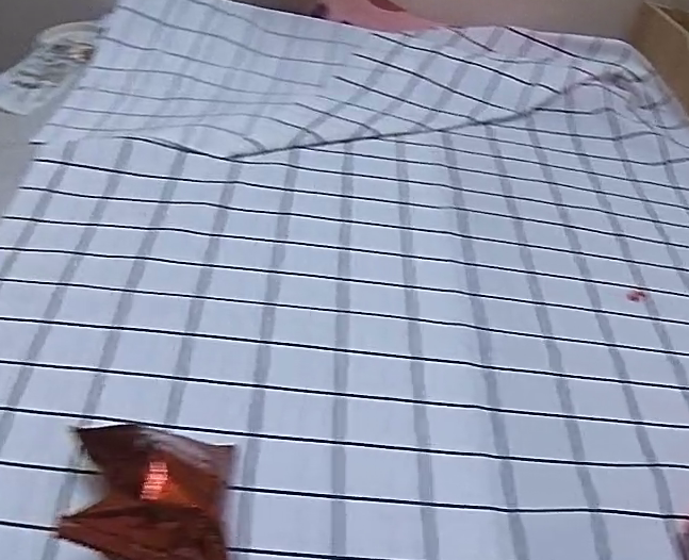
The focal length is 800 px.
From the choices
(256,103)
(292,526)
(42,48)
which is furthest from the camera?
(42,48)

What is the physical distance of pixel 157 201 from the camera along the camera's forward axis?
0.620 metres

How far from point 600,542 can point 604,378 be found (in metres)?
0.143

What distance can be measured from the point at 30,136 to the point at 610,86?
2.064 feet

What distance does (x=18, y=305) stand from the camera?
1.656 ft

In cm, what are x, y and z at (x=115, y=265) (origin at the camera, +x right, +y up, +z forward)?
(-16.2, 1.4, 54.9)

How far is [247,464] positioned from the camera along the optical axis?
0.422 m

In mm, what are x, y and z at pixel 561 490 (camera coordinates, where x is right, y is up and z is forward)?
(123, -119, 430)

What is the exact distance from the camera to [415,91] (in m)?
0.840

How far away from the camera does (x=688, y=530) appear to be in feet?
1.303

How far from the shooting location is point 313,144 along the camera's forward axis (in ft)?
2.389

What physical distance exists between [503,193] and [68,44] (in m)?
0.518

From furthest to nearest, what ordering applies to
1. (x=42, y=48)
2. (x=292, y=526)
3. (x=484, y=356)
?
(x=42, y=48)
(x=484, y=356)
(x=292, y=526)

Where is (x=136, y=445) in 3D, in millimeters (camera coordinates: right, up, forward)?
(-98, -74, 357)

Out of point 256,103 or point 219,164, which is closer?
point 219,164

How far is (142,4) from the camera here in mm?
828

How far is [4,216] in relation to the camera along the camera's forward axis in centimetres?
58.4

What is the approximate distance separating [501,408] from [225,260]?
0.730 ft

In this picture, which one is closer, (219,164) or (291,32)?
(219,164)

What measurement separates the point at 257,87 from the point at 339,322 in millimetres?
372

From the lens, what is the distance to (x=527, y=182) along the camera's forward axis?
72.8cm

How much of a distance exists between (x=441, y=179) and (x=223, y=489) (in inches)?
16.34
